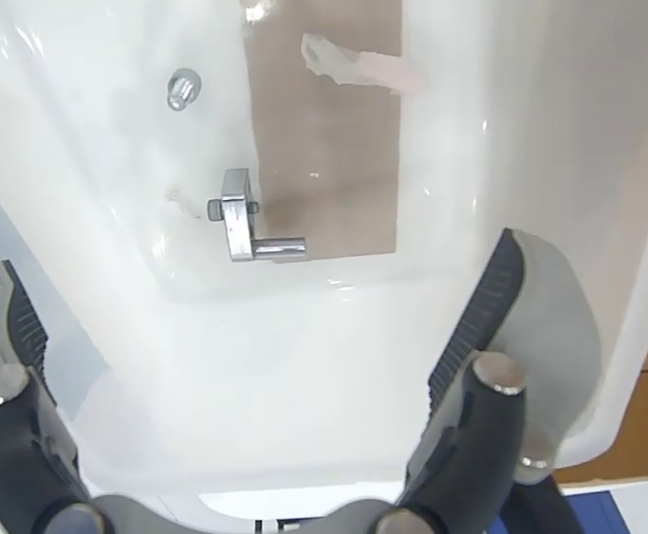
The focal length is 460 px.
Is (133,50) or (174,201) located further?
(174,201)

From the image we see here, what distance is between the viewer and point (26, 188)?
0.617 ft

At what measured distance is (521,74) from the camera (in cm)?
18.2

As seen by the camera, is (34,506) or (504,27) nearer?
(34,506)

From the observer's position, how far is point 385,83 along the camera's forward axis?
0.182 m

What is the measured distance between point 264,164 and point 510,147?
3.99 inches

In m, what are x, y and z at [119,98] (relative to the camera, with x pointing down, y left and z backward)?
(-0.070, 0.081, -0.170)

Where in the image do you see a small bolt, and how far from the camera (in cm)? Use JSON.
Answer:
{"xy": [184, 88], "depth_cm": 16.3}

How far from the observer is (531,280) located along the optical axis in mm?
99

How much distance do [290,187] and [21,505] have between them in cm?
16.6

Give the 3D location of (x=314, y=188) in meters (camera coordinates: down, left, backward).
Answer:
(-0.036, 0.002, -0.209)

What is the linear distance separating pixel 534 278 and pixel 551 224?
0.102m

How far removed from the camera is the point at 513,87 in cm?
18.6

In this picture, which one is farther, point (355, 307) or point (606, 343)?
point (355, 307)

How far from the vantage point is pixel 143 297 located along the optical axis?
24.3 centimetres

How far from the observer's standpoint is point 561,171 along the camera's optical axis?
178 millimetres

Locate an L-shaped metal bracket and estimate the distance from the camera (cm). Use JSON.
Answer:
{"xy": [243, 227], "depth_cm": 18.8}

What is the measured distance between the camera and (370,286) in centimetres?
25.3

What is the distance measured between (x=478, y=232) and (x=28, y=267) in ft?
0.749
